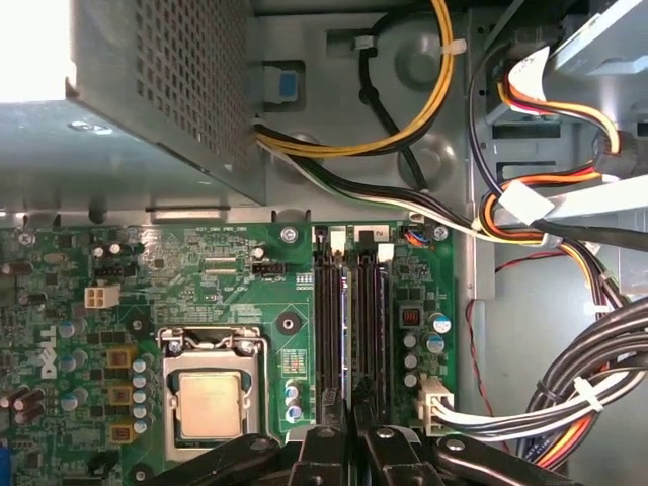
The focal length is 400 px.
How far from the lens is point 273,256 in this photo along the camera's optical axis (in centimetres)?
19.6

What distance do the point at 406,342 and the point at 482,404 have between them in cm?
5.9

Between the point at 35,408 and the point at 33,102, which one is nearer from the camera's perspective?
the point at 33,102

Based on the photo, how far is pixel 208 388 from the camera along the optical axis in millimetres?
191

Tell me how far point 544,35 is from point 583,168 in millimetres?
45

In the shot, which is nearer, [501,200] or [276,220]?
[501,200]

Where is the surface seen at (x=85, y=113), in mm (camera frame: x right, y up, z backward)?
(-36, 21, -61)

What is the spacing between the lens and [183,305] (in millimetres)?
197

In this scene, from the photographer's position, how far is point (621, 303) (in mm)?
144

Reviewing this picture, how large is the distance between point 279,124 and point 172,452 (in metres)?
0.17

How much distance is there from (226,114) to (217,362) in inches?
4.56

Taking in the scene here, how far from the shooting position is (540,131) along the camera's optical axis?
0.641 ft

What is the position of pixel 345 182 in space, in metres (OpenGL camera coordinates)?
(0.011, 0.031, -0.189)

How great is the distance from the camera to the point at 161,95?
83mm

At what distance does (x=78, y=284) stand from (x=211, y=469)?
0.15 m

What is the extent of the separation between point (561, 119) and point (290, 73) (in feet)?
0.45

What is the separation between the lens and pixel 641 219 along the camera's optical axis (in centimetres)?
12.8

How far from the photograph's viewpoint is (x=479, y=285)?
0.647ft

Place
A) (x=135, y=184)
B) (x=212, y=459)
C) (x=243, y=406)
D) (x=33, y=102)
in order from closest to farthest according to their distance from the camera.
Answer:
(x=33, y=102), (x=212, y=459), (x=135, y=184), (x=243, y=406)

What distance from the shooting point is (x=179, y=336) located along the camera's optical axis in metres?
0.19

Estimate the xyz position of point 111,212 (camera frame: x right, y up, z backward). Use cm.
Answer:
(-10.9, 1.9, -20.7)

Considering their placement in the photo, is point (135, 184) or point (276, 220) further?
point (276, 220)

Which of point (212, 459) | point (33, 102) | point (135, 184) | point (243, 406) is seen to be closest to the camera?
point (33, 102)
